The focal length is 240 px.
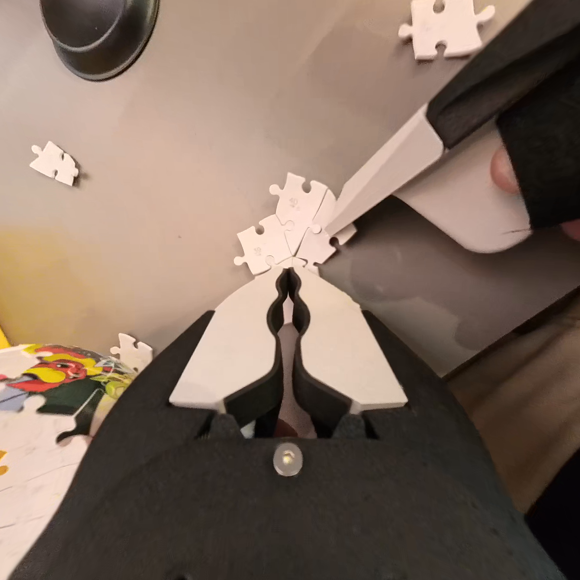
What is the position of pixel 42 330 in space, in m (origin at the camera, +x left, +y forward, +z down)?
(0.201, 0.198, 0.033)

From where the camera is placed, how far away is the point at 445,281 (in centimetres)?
12.8

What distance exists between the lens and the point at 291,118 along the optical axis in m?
0.141

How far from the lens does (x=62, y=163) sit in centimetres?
17.9

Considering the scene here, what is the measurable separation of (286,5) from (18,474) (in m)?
0.329

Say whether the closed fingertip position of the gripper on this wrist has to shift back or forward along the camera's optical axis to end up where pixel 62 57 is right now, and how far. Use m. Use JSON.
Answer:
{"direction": "forward", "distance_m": 0.027}

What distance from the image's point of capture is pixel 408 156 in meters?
0.083

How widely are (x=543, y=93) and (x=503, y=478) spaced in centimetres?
17.3

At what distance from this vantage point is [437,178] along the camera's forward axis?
89mm

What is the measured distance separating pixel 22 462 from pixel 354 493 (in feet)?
0.764

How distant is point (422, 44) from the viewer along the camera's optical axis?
120 mm

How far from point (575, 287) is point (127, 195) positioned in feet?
0.866

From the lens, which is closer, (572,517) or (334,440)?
(334,440)

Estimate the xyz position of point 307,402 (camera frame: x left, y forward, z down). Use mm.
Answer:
(-5, 73, 33)

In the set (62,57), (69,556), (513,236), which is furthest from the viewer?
(62,57)

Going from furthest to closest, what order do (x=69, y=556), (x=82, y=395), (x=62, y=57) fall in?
(x=62, y=57) > (x=82, y=395) > (x=69, y=556)

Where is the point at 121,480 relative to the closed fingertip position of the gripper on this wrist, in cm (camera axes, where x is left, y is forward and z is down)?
(3.4, -9.3, 4.9)

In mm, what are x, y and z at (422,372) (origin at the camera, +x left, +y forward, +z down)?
(-38, 71, 24)

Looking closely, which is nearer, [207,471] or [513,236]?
[207,471]

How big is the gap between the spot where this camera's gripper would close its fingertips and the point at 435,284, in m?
0.078

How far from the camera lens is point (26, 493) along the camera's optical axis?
0.510 ft

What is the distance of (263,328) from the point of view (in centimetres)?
8.6

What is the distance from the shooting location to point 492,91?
0.064 m

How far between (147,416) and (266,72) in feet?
0.591

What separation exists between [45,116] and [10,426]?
219 mm

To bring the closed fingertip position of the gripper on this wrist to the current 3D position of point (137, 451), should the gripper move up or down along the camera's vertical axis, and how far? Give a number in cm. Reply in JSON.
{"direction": "down", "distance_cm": 4.6}

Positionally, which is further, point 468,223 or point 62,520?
point 468,223
